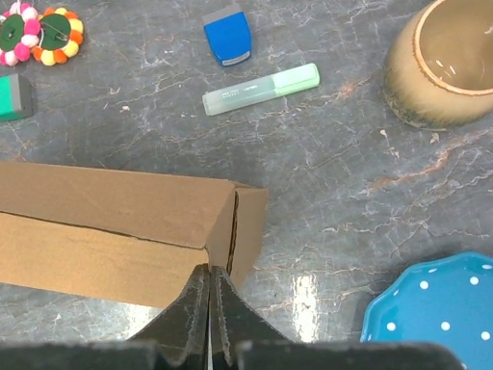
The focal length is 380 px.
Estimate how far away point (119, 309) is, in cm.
38.8
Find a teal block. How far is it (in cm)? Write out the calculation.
Pixel: (6, 100)
Edges: (0, 78), (10, 119)
Apparent span = sqrt((10 - 0)^2 + (119 - 78)^2) = 42 px
Real span ≈ 4.5 cm
Distance = focal length * real span / apparent span = 380 * 4.5 / 42 = 40.7 cm
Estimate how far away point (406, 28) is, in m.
0.301
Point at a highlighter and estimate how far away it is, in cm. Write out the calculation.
Pixel: (300, 78)
Edges: (204, 106), (318, 73)
Apparent span = sqrt((318 - 204)^2 + (106 - 73)^2) = 119 px
Real span ≈ 11.7 cm
Distance = focal length * real span / apparent span = 380 * 11.7 / 119 = 37.4 cm
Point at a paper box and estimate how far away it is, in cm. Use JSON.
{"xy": [121, 235], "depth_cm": 17.2}
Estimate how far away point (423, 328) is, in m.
0.338
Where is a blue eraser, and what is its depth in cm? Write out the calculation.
Pixel: (226, 27)
Edges: (218, 11), (240, 61)
Apparent span = sqrt((240 - 218)^2 + (61 - 11)^2) = 55 px
Real span ≈ 5.6 cm
Distance = focal length * real span / apparent span = 380 * 5.6 / 55 = 38.7 cm
